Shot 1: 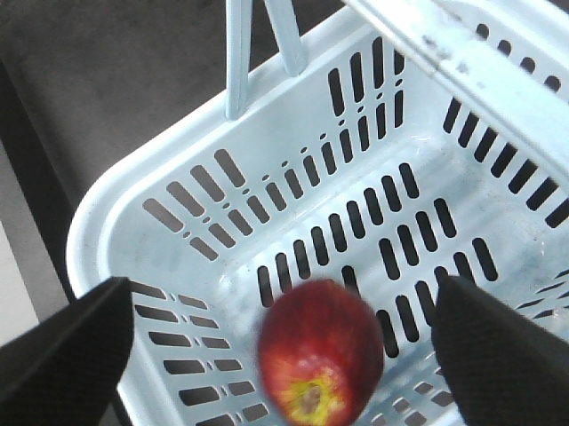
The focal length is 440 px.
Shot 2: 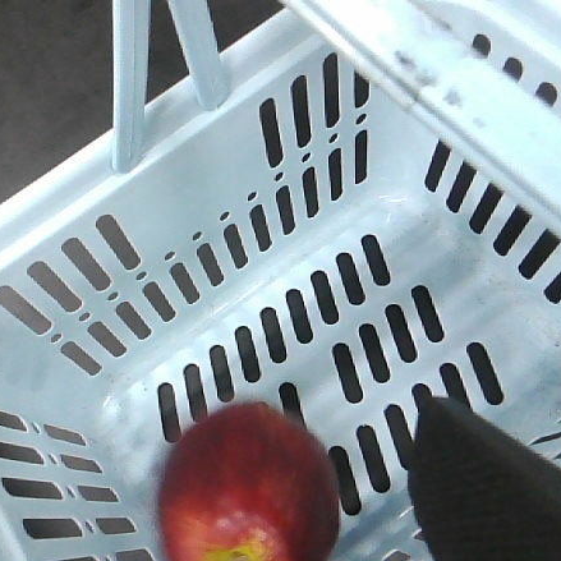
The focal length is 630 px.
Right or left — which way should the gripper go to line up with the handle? Right
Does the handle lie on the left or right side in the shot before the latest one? Right
